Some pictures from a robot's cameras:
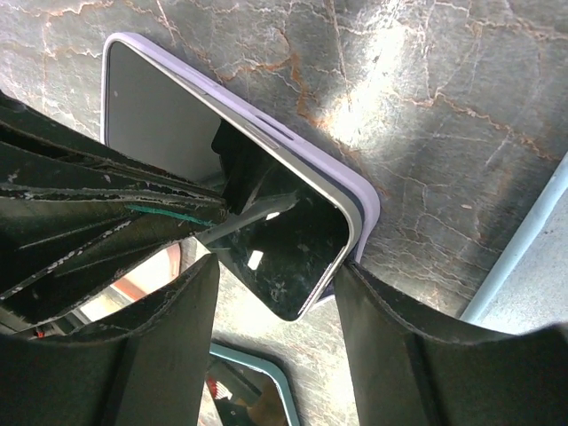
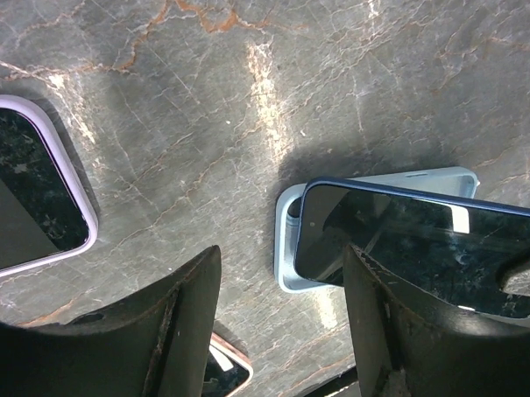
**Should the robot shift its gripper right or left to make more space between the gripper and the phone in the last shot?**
left

